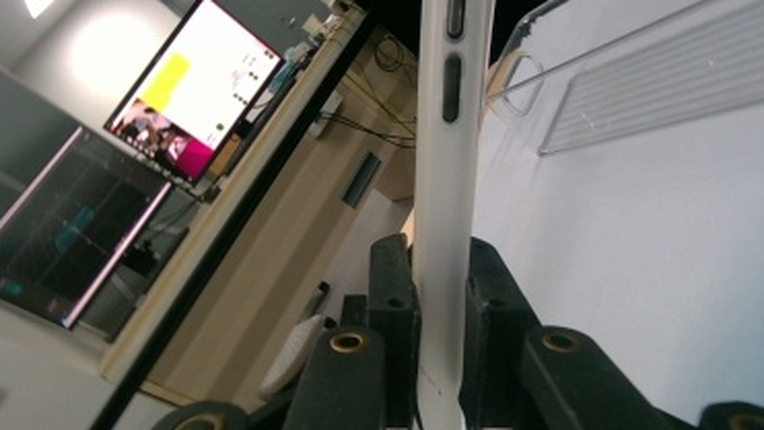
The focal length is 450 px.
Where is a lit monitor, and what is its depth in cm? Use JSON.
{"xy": [200, 87], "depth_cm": 165.6}
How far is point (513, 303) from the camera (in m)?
0.079
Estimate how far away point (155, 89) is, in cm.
159.4
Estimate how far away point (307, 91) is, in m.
1.424
